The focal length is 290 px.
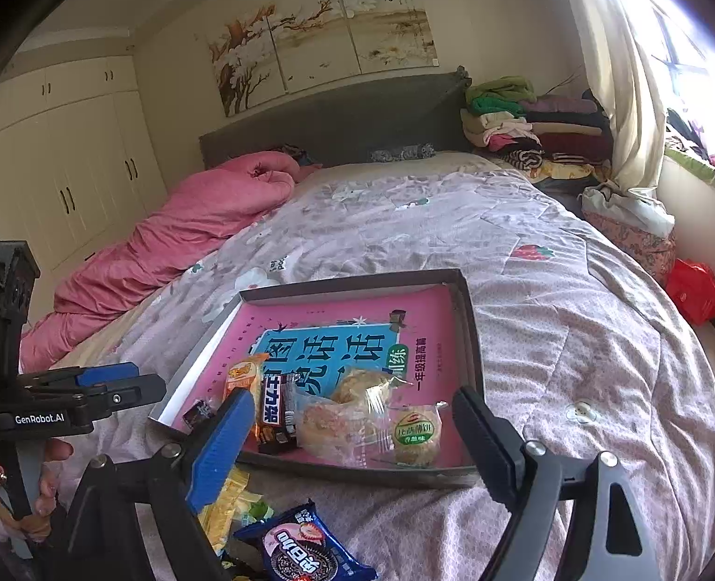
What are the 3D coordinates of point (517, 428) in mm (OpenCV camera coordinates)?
(122, 101, 173)

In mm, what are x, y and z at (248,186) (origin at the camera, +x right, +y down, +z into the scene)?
(-342, -334, 817)

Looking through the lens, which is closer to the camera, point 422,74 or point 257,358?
point 257,358

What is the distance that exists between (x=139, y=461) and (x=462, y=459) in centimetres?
18.4

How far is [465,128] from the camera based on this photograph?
1.597m

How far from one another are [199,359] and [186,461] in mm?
280

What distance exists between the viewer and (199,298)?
476 mm

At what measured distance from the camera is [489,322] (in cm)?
27.3

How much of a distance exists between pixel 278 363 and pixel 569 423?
0.285 meters

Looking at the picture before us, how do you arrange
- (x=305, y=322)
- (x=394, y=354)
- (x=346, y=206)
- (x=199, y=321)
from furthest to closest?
(x=346, y=206), (x=199, y=321), (x=305, y=322), (x=394, y=354)

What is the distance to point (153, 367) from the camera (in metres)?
0.321

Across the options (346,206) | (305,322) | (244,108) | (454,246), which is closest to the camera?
(305,322)

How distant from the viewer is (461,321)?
26.8 cm

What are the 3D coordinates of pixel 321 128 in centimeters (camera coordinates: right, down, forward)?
(-25.3, -118.1, 183.1)

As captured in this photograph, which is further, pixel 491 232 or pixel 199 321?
pixel 491 232

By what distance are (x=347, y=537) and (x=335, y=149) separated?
82.60 inches

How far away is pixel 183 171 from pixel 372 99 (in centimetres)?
187.2

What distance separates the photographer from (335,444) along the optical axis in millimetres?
153

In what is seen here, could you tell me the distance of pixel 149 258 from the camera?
2.039 feet

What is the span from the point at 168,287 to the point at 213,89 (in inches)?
92.71

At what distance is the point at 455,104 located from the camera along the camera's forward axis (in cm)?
158.9

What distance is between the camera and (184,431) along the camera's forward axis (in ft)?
0.732
